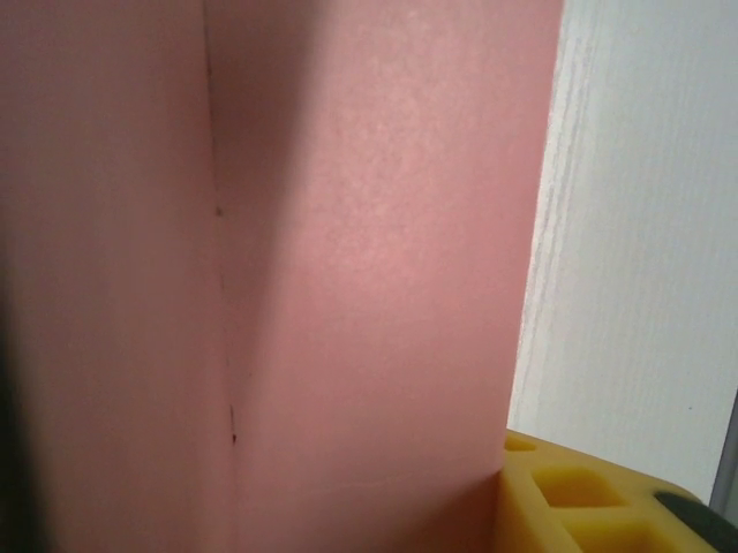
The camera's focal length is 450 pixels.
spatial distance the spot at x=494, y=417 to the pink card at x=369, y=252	3.2 centimetres.
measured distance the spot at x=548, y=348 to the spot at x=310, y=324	15.6 centimetres.
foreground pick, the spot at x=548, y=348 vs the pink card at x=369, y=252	The pink card at x=369, y=252.
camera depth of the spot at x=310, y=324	6.1 centimetres.
